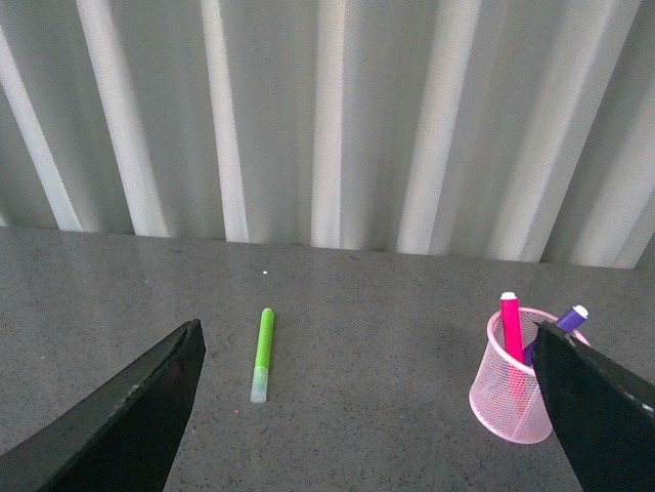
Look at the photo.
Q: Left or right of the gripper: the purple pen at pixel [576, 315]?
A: right
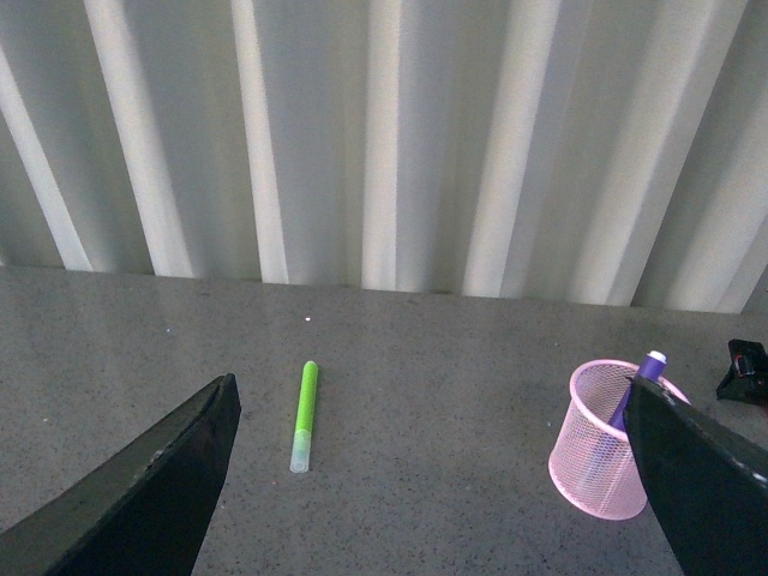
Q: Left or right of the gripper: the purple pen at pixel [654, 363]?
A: right
